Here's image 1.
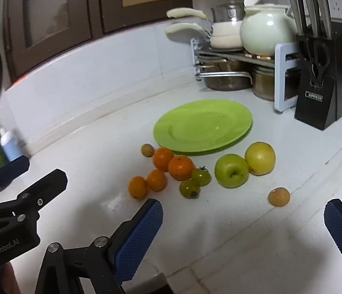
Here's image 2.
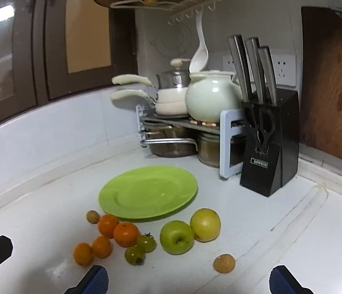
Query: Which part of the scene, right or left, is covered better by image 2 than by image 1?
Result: right
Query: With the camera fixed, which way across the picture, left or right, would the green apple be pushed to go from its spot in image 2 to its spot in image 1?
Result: right
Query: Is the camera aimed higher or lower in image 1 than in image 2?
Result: lower
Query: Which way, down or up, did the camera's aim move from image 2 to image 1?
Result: down
